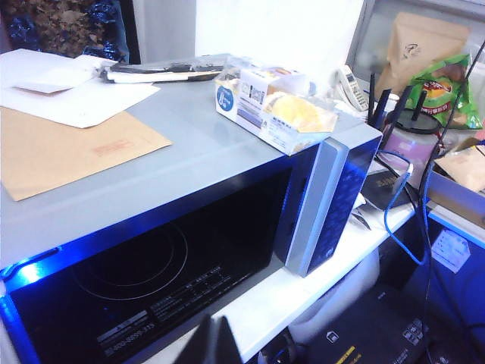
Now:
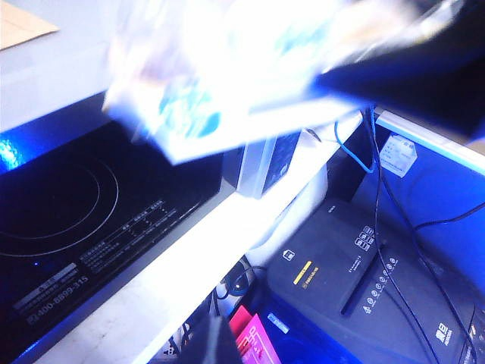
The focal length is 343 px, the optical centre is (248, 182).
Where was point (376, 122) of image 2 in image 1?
[428, 215]
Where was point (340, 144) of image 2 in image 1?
[390, 233]
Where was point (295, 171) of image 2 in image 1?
[340, 256]
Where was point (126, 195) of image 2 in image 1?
[193, 258]
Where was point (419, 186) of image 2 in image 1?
[473, 284]
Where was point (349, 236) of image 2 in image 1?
[397, 326]
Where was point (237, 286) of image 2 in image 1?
[278, 361]
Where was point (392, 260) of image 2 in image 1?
[442, 360]
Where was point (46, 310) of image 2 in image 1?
[120, 346]
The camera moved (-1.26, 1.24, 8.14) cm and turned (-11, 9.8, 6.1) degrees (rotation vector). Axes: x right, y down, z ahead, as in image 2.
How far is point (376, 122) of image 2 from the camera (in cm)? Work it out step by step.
Same point in image 1: (428, 215)
Lens distortion: small
With the camera's turn undone = (428, 215) rotated by (11, -9.8, -6.1) degrees = (358, 134)
Shift in x = 358 - 376 = -18 px
Pixels from centre = 358 - 248 = 110 px
Depth = (focal length × move right - pixels from centre × move ahead) / shift = (343 × (-1.26) - 110 × 8.14) / (-18) = (-432.18 - 895.4) / (-18) = -1327.58 / (-18) = 73.8 cm
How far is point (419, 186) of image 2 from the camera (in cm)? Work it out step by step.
Same point in image 1: (473, 284)
Lens distortion: small
With the camera's turn undone = (473, 284) rotated by (11, -9.8, -6.1) degrees = (397, 191)
Shift in x = 397 - 419 = -22 px
Pixels from centre = 397 - 248 = 149 px
Depth = (focal length × move right - pixels from centre × move ahead) / shift = (343 × (-1.26) - 149 × 8.14) / (-22) = (-432.18 - 1212.86) / (-22) = -1645.04 / (-22) = 74.8 cm
